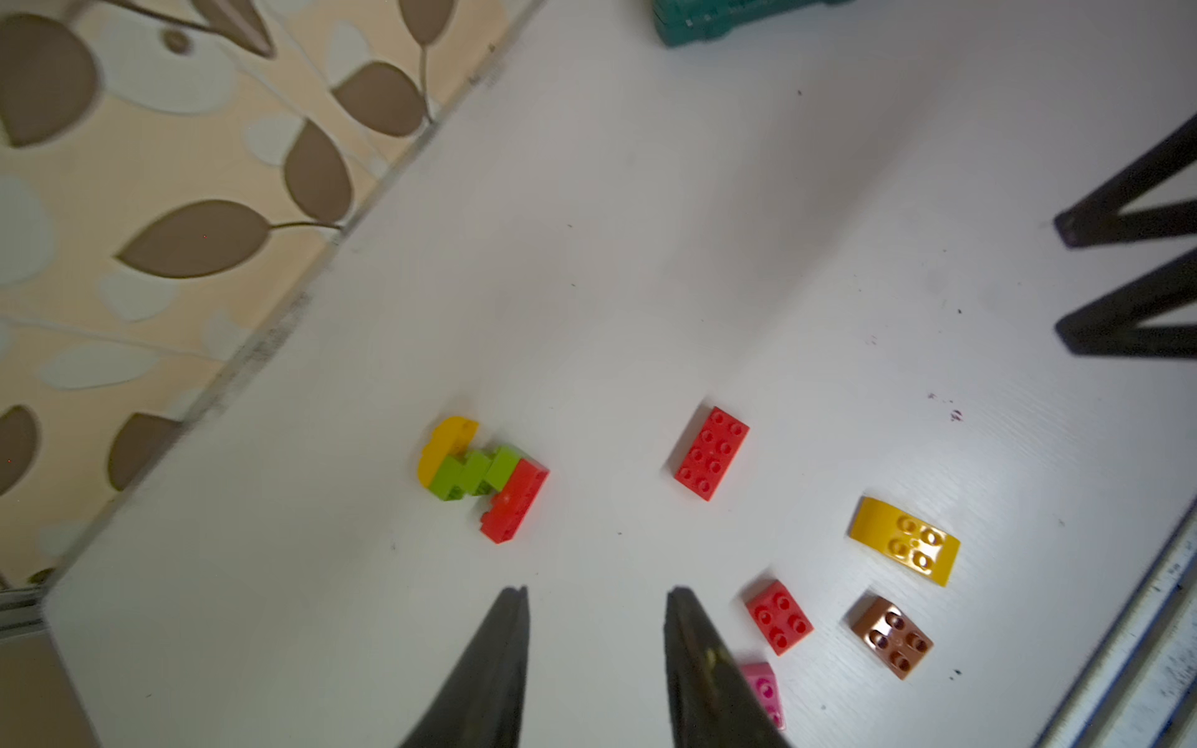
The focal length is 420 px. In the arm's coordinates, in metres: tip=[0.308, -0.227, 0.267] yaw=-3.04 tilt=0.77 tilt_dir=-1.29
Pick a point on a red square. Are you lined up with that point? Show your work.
Red square: pixel (775, 611)
Spot straight below the gripper: (651, 533)
Gap right in the image: about 0.087 m
Gap up in the image: about -0.047 m
Image right, in the arm's axes = (cos(yaw), sin(yaw)) = (cos(-3.04), sin(-3.04)) = (-0.995, -0.101)
Image up, in the arm's axes = (-sin(yaw), cos(yaw)) = (0.101, -0.995)
Move = gap right * image right + gap up * image up = 0.087 * (-0.995, -0.101) + (-0.047) * (0.101, -0.995) = (-0.091, 0.038) m
New position = tip + move = (0.308, -0.227) + (-0.091, 0.038) = (0.217, -0.189) m
Length of the move = sqrt((-0.091)^2 + 0.038^2) = 0.099 m
Lined up (within 0.02 m)? 0.099 >= 0.02, so no
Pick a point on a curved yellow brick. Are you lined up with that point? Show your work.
Curved yellow brick: pixel (455, 432)
Spot straight below the gripper: (651, 533)
Gap right in the image: about -0.164 m
Gap up in the image: about 0.079 m
Image right, in the arm's axes = (cos(yaw), sin(yaw)) = (cos(-3.04), sin(-3.04)) = (-0.995, -0.101)
Image up, in the arm's axes = (-sin(yaw), cos(yaw)) = (0.101, -0.995)
Move = gap right * image right + gap up * image up = -0.164 * (-0.995, -0.101) + 0.079 * (0.101, -0.995) = (0.171, -0.062) m
New position = tip + move = (0.308, -0.227) + (0.171, -0.062) = (0.479, -0.289) m
Length of the move = sqrt(0.171^2 + (-0.062)^2) = 0.182 m
Lined up (within 0.02 m)? 0.182 >= 0.02, so no
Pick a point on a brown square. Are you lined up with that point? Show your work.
Brown square: pixel (891, 634)
Spot straight below the gripper: (651, 533)
Gap right in the image: about 0.160 m
Gap up in the image: about -0.059 m
Image right, in the arm's axes = (cos(yaw), sin(yaw)) = (cos(-3.04), sin(-3.04)) = (-0.995, -0.101)
Image up, in the arm's axes = (-sin(yaw), cos(yaw)) = (0.101, -0.995)
Move = gap right * image right + gap up * image up = 0.160 * (-0.995, -0.101) + (-0.059) * (0.101, -0.995) = (-0.165, 0.043) m
New position = tip + move = (0.308, -0.227) + (-0.165, 0.043) = (0.143, -0.184) m
Length of the move = sqrt((-0.165)^2 + 0.043^2) = 0.171 m
Lined up (within 0.02 m)? 0.171 >= 0.02, so no
